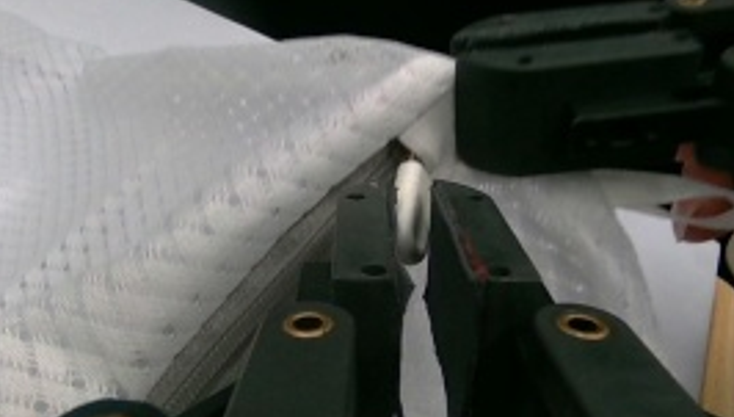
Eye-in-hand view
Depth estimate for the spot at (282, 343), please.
6.8 centimetres
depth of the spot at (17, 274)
18.4 centimetres
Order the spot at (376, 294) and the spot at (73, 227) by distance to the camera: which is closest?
The spot at (376, 294)
